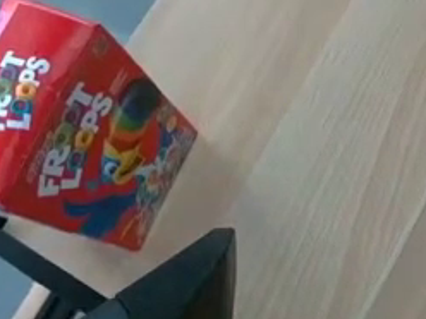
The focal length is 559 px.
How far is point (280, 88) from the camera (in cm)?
30.8
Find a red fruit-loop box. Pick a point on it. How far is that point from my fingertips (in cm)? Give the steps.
Where the fingertips would meet: pixel (348, 256), depth ~ 11.0 cm
Red fruit-loop box: pixel (58, 127), depth ~ 19.5 cm
Ahead = object depth - fingertip depth = 19.5 - 11.0 = 8.5 cm
Right of the fingertips ~ -9.4 cm
Down from the fingertips ~ -3.0 cm
Total distance = sqrt(ahead**2 + right**2 + down**2) = sqrt(8.5**2 + (-9.4)**2 + (-3.0)**2) = 13.0 cm
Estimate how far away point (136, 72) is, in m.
0.23
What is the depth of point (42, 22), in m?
0.19
